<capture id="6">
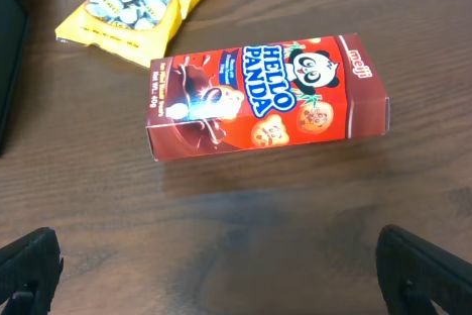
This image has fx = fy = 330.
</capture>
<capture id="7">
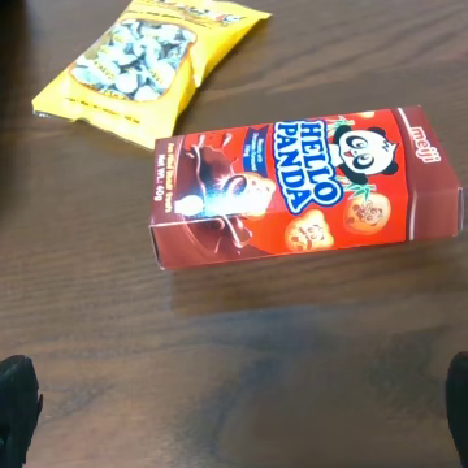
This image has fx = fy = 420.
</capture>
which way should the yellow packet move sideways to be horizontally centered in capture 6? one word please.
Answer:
Right
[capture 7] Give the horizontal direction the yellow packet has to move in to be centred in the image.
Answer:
Right
